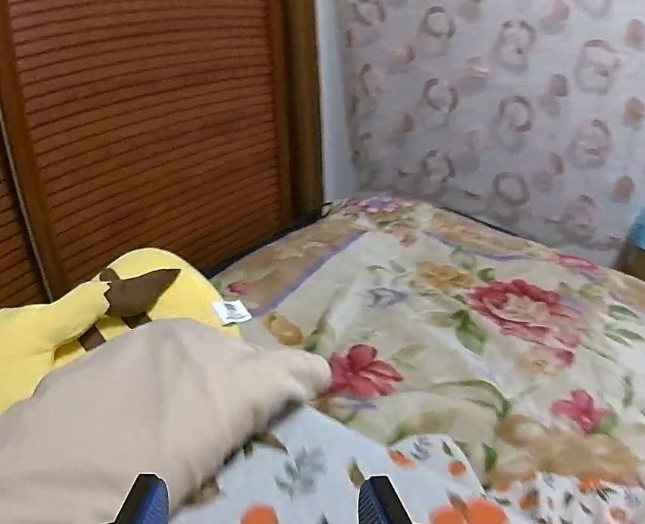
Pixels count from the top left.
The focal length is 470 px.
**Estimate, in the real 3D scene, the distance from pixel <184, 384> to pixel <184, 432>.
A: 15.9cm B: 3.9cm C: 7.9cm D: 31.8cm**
B

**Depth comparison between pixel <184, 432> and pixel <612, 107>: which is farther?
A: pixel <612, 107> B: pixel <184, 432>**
A

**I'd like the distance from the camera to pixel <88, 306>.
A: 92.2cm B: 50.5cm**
B

